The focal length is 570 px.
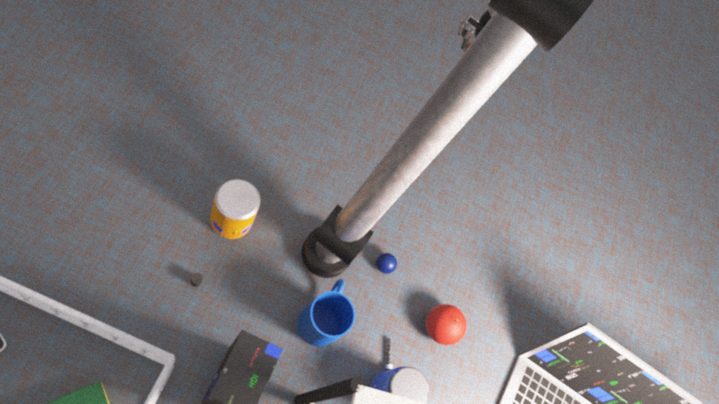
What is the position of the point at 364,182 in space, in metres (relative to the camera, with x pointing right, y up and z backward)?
(0.008, 0.029, -0.842)

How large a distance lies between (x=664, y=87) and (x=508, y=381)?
972mm

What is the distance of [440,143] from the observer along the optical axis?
71.8cm

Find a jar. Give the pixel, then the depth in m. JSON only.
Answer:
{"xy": [403, 383], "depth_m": 0.915}

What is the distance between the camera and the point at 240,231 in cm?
98.8

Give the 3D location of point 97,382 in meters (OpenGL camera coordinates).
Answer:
(-0.393, -0.271, -0.850)

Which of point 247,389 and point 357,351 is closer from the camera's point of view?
point 247,389

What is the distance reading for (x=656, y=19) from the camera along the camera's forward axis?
5.407 feet

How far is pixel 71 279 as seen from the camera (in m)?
0.917

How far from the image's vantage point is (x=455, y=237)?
116.7cm

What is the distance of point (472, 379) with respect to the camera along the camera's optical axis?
1.064 m

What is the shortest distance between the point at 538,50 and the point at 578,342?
786 mm

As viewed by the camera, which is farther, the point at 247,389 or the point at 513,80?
the point at 513,80

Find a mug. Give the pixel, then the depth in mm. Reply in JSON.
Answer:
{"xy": [327, 317], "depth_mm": 1019}

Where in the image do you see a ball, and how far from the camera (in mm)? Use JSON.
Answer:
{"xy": [386, 263], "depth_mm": 1057}

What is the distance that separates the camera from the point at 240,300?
3.239 feet

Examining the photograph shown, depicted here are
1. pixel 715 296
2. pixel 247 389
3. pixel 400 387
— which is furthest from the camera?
pixel 715 296

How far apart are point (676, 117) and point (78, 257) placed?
146.7 centimetres

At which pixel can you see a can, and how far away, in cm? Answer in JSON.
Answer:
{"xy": [234, 208], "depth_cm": 93.0}

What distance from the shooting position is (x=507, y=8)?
1.829 ft

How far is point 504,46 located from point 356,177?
0.592 m
